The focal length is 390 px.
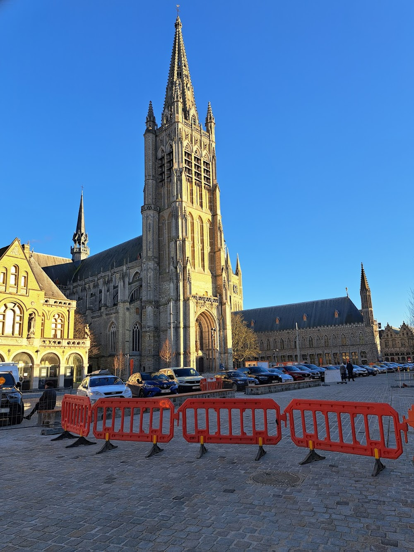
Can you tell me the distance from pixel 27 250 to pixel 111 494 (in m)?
38.9

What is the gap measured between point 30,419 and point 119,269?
4900 centimetres

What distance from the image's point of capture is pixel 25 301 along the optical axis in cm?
3759

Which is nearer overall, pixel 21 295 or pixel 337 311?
pixel 21 295

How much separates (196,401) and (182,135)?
182 feet

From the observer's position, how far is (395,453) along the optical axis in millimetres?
6355

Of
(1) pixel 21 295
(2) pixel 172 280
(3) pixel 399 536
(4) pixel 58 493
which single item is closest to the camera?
(3) pixel 399 536

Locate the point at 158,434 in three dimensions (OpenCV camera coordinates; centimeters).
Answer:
(-105, 341, 834)

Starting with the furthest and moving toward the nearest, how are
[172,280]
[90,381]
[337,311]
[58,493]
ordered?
1. [337,311]
2. [172,280]
3. [90,381]
4. [58,493]

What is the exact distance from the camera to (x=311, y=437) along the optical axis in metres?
7.52

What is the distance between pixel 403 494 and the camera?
5.40 meters

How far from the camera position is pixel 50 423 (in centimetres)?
1291

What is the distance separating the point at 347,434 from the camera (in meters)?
8.95

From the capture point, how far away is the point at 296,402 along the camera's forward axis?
25.3 feet

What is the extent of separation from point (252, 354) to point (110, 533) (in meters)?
69.1

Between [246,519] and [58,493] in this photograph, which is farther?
[58,493]

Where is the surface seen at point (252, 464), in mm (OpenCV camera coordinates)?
(862, 3551, 7293)

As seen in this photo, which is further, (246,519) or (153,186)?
(153,186)

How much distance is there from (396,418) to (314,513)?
2.54 metres

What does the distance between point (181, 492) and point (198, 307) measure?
47072 millimetres

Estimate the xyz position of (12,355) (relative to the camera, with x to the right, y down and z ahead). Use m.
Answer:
(-18.05, 7.33, 35.84)

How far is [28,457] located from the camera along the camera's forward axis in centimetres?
848

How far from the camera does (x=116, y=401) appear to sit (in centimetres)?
912
